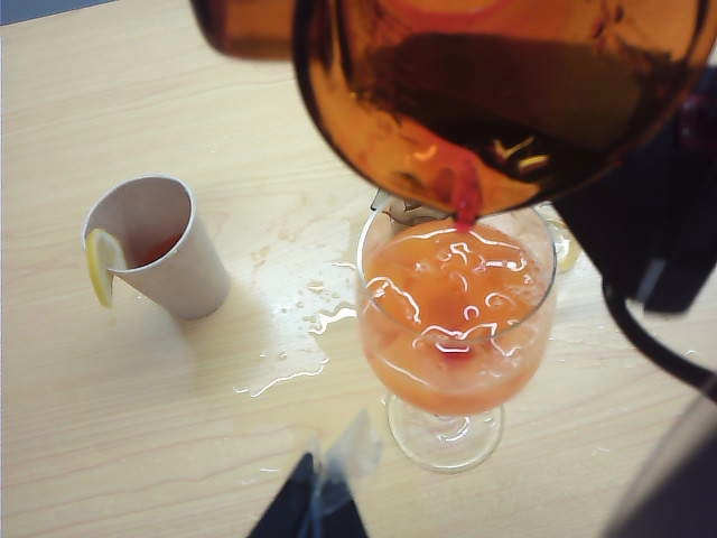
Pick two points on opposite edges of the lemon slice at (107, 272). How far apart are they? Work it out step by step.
Real size ≈ 4.1 cm
Edges: (101, 229), (111, 296)
Size in pixels = √((111 - 101)² + (296 - 229)²) = 68 px
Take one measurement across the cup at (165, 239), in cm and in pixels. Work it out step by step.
Real size ≈ 10.6 cm
Edges: (102, 197), (229, 283)
Size in pixels = √((229 - 102)² + (283 - 197)²) = 153 px
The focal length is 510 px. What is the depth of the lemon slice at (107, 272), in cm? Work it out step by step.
Depth = focal length · real size / size in pixels = 510 · 4.1 / 68 = 30.8 cm
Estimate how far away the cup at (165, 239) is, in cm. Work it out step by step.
Depth = focal length · real size / size in pixels = 510 · 10.6 / 153 = 35.3 cm
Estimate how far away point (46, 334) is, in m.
0.403
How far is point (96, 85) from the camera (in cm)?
55.7
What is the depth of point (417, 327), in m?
0.189
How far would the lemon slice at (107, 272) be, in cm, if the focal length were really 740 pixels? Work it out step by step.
Depth = focal length · real size / size in pixels = 740 · 4.1 / 68 = 44.6 cm
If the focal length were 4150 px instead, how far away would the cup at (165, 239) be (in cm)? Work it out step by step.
Depth = focal length · real size / size in pixels = 4150 · 10.6 / 153 = 287.5 cm
